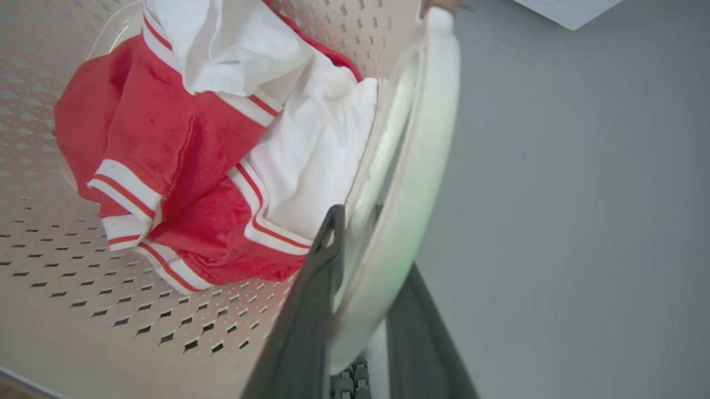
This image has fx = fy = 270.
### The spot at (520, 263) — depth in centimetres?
32.3 cm

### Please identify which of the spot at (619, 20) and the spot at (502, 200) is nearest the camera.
the spot at (502, 200)

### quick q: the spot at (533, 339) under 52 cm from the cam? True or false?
true

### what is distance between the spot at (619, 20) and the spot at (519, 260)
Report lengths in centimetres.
46.3 cm

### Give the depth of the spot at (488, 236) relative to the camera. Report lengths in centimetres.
32.3 cm

